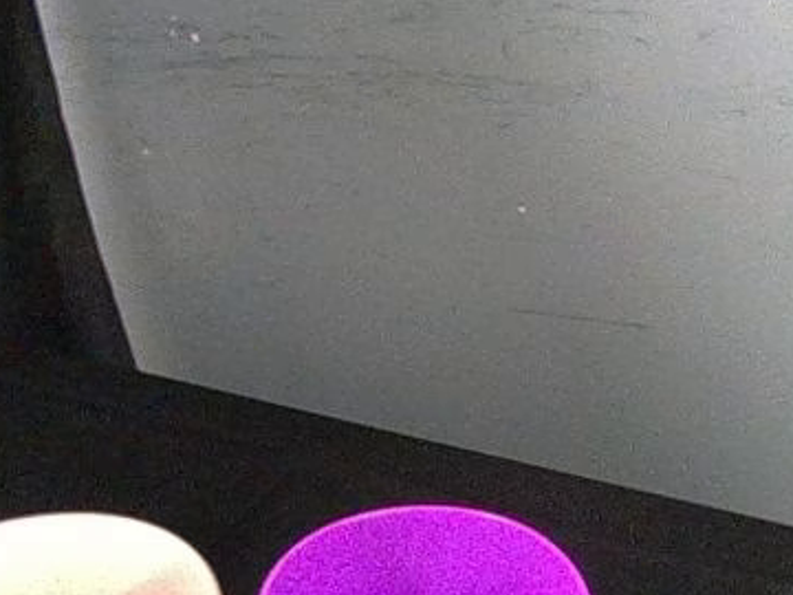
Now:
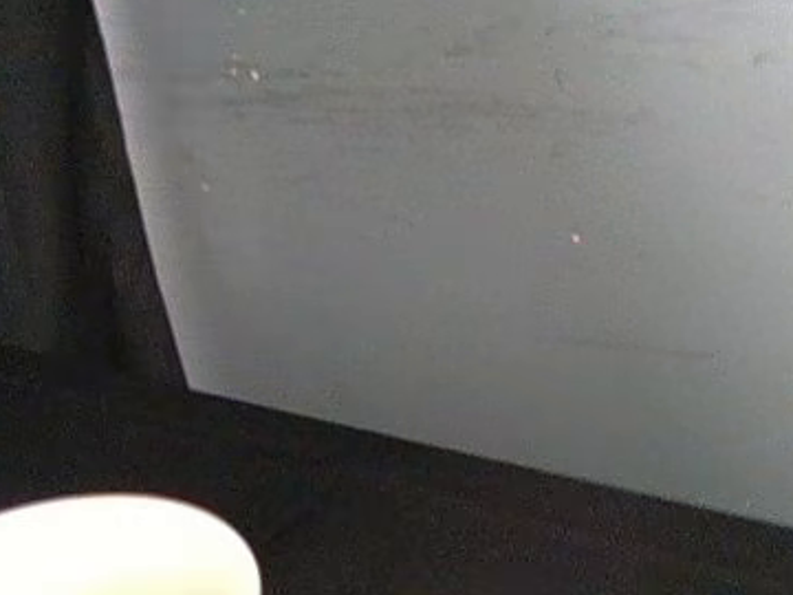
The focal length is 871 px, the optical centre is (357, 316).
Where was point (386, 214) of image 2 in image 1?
[332, 183]
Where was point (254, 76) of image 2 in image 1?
[194, 37]
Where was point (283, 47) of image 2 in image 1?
[223, 9]
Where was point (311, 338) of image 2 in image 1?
[257, 306]
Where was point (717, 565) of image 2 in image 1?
[663, 551]
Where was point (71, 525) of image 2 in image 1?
[29, 545]
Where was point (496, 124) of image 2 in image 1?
[443, 94]
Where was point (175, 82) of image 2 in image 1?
[111, 43]
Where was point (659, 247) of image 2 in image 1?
[604, 219]
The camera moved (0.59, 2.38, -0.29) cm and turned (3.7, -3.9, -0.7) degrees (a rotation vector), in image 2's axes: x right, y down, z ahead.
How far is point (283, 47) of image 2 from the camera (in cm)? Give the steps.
In image 1: (223, 9)
Lens distortion: small
Without the rotation = (223, 9) rotated by (-3.7, 3.9, 0.7) degrees = (289, 72)
Disparity in y = 72 - 47 = 25 px
Pixels from centre = 72 - 316 = -244 px
Depth = (focal length * move down - pixels from centre * move ahead) / disparity = (871 * 2.38 - (-244) * (-0.29)) / 25 = (2072.98 - 70.76) / 25 = 2002.22 / 25 = 80.1 cm
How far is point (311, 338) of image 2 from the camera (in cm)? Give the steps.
In image 1: (257, 306)
Lens distortion: small
Without the rotation = (257, 306) rotated by (-3.7, 3.9, 0.7) degrees = (316, 361)
Disparity in y = 361 - 338 = 23 px
Pixels from centre = 361 - 316 = 45 px
Depth = (focal length * move down - pixels from centre * move ahead) / disparity = (871 * 2.38 - 45 * (-0.29)) / 23 = (2072.98 - (-13.05)) / 23 = 2086.03 / 23 = 90.7 cm
